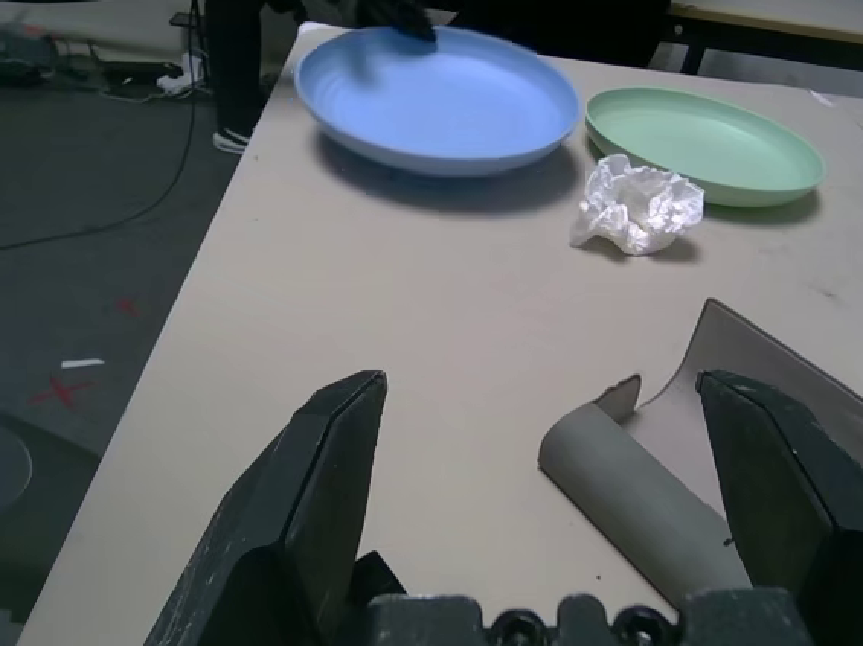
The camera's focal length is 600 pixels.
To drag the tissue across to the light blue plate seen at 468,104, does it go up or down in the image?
Up
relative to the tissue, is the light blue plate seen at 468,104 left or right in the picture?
Left
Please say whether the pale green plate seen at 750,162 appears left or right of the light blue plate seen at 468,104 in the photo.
Right
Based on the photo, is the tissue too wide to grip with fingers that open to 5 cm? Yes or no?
Yes
